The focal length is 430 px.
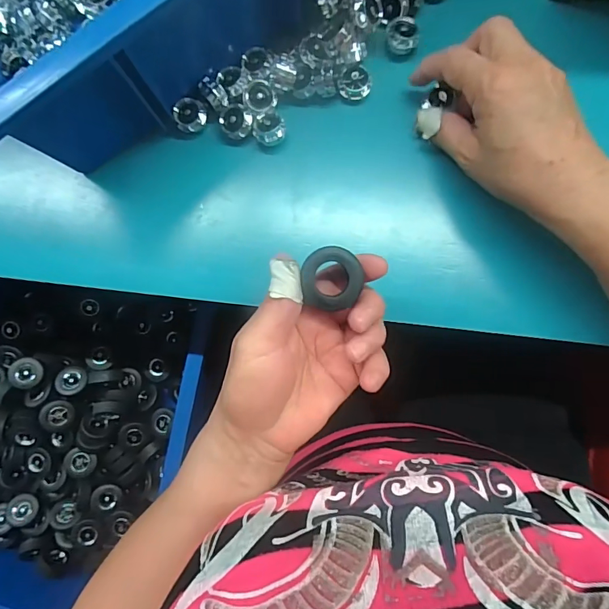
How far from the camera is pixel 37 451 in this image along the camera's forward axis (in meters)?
0.52

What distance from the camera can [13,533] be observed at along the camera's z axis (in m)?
0.54

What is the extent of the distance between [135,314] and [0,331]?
0.16m

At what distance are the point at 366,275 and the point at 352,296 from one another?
0.051 ft

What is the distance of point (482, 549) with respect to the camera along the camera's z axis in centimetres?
19.7

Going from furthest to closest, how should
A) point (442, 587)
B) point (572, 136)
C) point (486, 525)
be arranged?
1. point (572, 136)
2. point (486, 525)
3. point (442, 587)

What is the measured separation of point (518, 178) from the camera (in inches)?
10.12

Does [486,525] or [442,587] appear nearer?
[442,587]

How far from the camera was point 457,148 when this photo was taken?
0.947 ft

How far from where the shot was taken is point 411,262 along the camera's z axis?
0.32 meters

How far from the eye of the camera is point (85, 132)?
300 millimetres

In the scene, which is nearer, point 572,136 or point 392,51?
point 572,136

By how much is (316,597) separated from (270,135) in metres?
0.29

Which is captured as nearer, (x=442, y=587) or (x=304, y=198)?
(x=442, y=587)

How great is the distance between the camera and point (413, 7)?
13.07 inches

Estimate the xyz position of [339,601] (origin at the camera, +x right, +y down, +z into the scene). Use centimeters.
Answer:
(1.5, 12.6, 18.2)

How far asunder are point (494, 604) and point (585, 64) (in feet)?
1.32

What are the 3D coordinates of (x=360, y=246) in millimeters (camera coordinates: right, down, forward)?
(41, -43, 320)

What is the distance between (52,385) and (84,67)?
0.40 metres

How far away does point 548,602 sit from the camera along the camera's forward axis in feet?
0.55

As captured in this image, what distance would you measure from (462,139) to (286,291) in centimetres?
16.1

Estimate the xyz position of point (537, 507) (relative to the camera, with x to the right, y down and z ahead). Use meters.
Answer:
(0.117, 0.102, 0.216)

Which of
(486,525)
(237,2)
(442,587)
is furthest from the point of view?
(237,2)
